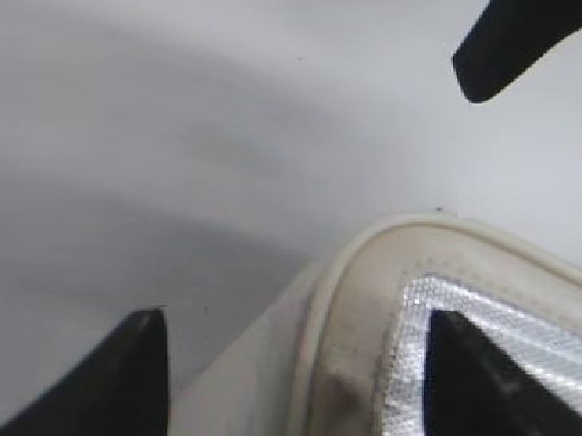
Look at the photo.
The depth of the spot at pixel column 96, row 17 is 13in.
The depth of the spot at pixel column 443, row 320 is 4in.
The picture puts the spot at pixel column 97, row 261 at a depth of 11in.
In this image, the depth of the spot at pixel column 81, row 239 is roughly 11in.
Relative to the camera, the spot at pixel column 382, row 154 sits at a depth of 13in.
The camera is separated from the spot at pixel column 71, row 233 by 11in.
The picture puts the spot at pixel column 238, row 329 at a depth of 11in.
